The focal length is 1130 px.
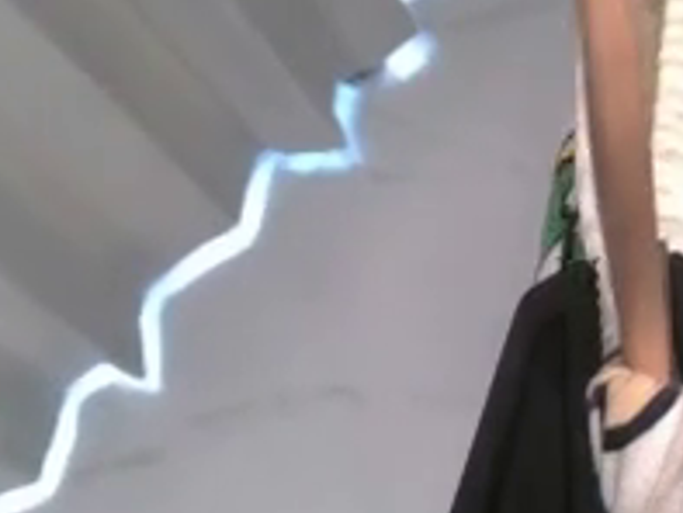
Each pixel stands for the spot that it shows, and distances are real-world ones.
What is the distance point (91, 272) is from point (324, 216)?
0.34m

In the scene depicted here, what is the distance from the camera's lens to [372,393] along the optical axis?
4.585 ft

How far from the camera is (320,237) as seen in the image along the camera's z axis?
1.57 m

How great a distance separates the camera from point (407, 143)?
5.233ft

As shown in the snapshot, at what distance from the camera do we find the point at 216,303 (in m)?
1.60

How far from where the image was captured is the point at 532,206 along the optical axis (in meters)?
1.42

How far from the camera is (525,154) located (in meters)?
1.48

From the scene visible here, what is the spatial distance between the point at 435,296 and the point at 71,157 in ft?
1.49

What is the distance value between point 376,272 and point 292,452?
261 millimetres

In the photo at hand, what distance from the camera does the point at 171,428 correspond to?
1.53 metres

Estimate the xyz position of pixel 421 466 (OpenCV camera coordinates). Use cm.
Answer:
(9.6, 24.4, 130.4)

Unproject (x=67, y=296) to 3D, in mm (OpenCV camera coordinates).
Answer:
(-311, 49, 1388)

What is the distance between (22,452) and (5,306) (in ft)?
0.88

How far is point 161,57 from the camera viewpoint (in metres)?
1.35

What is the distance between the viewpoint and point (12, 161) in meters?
1.25

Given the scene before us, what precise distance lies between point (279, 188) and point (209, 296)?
18.5 cm

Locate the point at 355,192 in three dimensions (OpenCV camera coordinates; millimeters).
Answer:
(26, -87, 1593)

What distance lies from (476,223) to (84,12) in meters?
0.53
